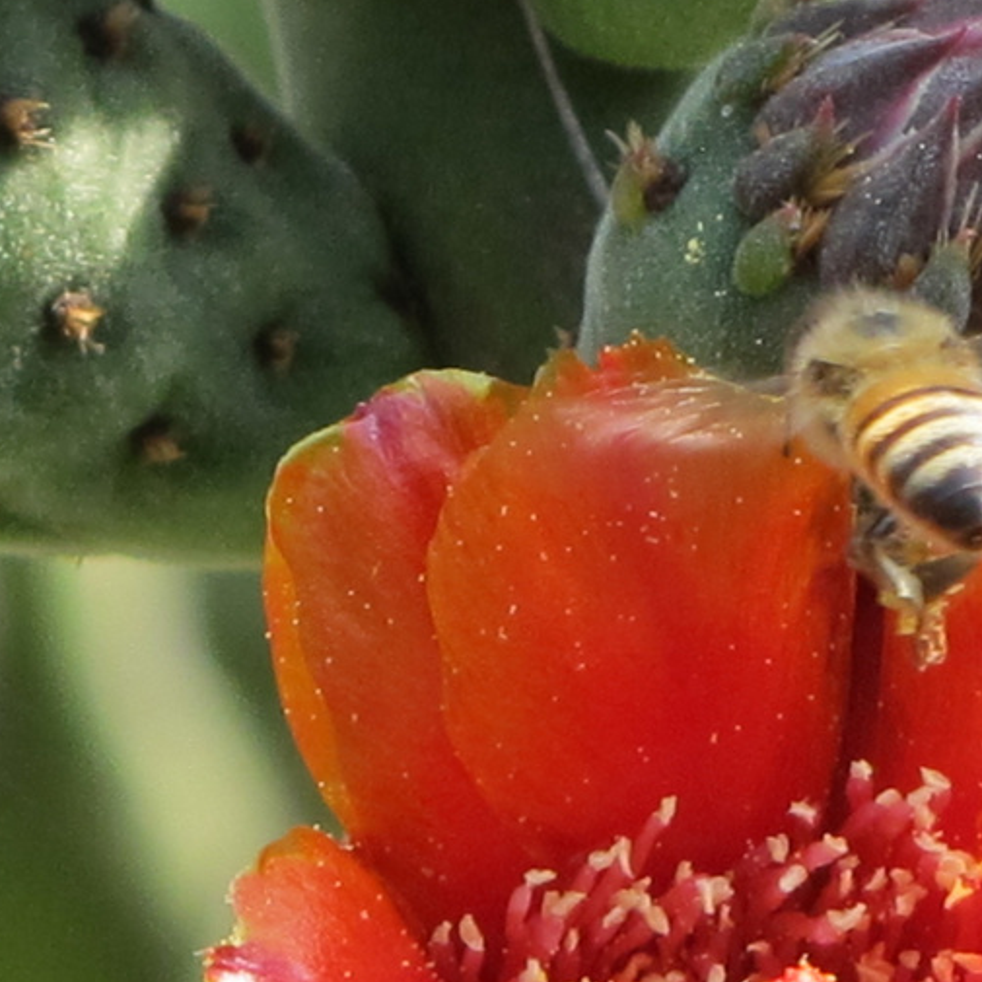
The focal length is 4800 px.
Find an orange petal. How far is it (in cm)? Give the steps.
Location: (382, 636)
Endpoints: (364, 407), (420, 922)
Apparent span = √((420 - 364)² + (922 - 407)²) = 518 px
Physical span ≈ 2.1 cm
Distance = focal length · physical span / apparent span = 4800 · 2.1 / 518 = 19.5 cm
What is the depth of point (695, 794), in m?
0.204
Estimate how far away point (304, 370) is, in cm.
24.1
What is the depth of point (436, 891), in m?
0.198
